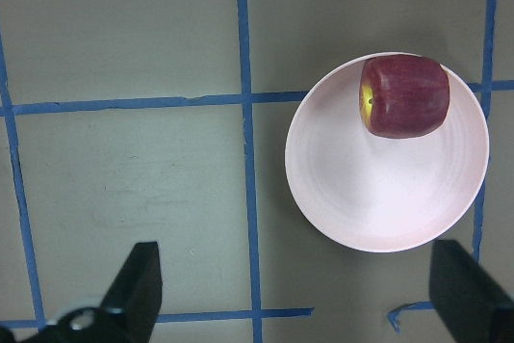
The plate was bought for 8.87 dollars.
Input: So how far away from us is the apple @ <404, 94> in this picture (m)? Roughly is fine. Return JSON.
Output: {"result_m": 0.38}
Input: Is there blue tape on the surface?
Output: Yes, there is.
Input: What's the as-the-crow-flies distance from the apple @ <404, 94> to the plate @ <379, 203> (m)? Roughly is fine. Return JSON.
Output: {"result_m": 0.14}
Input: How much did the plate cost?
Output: 8.87 dollars
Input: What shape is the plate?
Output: The plate is round.
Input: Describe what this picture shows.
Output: A dark red object with a yellowish patch sits on a pale pinkish plate, on a grey surface marked with a grid of blue tape, with dark gripper fingers at the lower corners.
